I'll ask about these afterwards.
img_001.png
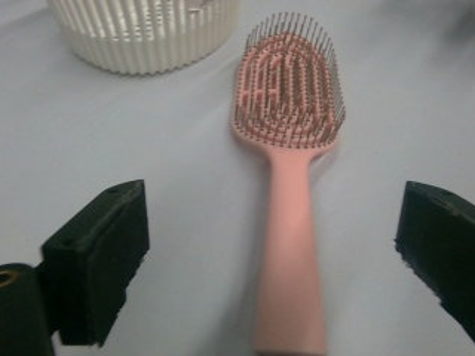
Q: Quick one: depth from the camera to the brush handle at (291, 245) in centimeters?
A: 14.8 centimetres, roughly.
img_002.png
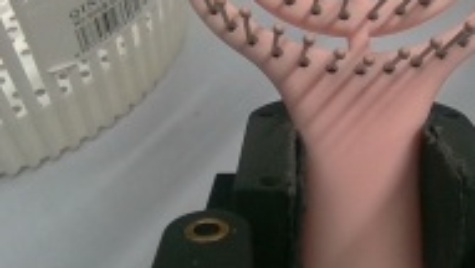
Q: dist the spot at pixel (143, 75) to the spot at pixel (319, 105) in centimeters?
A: Roughly 14.8 centimetres in a straight line.
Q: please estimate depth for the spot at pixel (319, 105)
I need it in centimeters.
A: About 8.1 centimetres.
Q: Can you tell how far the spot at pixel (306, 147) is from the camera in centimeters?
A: It's 8.5 centimetres away.
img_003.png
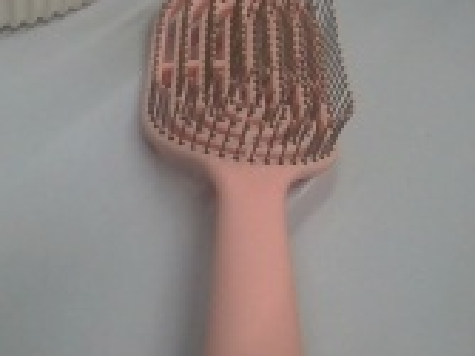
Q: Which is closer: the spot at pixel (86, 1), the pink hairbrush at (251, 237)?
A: The pink hairbrush at (251, 237) sits closer.
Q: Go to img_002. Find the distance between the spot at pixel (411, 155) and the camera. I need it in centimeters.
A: I'd estimate 8.3 centimetres.
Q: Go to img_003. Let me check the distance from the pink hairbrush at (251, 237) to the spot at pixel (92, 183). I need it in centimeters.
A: Approximately 6.3 centimetres.
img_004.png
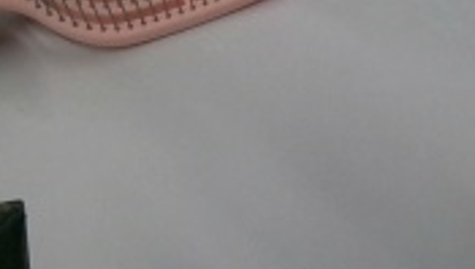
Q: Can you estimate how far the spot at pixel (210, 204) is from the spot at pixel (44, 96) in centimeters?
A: Around 8.0 centimetres, point to point.
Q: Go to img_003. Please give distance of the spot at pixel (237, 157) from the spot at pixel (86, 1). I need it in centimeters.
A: roughly 11.8 centimetres
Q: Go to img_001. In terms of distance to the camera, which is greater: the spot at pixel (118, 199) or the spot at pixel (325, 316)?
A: Probably the spot at pixel (325, 316).
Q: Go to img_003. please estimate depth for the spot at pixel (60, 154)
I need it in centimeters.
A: I'd estimate 21.4 centimetres.
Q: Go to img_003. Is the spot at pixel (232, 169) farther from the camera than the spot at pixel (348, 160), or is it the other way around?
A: My answer is the spot at pixel (348, 160).
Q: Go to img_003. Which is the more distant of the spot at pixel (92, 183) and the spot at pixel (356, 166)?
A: The spot at pixel (356, 166), by depth.
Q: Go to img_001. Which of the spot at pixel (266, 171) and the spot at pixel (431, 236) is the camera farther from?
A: Farther: the spot at pixel (266, 171)
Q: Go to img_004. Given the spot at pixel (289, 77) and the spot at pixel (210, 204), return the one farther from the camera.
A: I'd go with the spot at pixel (289, 77).
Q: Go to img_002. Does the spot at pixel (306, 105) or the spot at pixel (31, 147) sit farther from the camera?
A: That would be the spot at pixel (31, 147).
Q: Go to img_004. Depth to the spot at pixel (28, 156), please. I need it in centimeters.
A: The spot at pixel (28, 156) sits about 19.8 centimetres away.
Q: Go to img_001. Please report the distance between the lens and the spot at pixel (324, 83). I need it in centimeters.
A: I'd say 23.9 centimetres.
